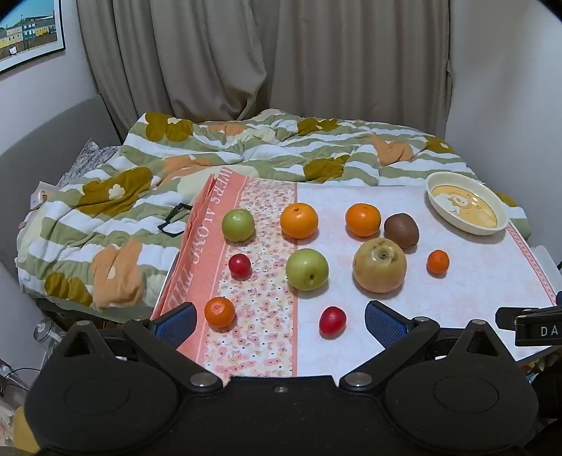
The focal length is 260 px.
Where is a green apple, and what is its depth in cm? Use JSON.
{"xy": [307, 269], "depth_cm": 31.5}
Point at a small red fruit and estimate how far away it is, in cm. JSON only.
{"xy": [332, 322], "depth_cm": 28.3}
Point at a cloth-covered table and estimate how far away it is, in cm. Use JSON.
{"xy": [474, 291], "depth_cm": 31.1}
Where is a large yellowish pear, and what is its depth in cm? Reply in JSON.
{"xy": [379, 265], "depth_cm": 29.9}
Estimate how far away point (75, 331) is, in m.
0.073
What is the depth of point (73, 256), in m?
0.666
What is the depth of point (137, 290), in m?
0.631
